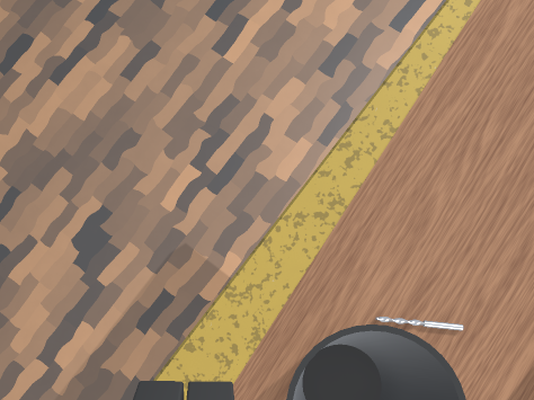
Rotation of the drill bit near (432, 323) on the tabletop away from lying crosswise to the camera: 5°
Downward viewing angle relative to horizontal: 77°
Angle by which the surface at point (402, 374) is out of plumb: 7°
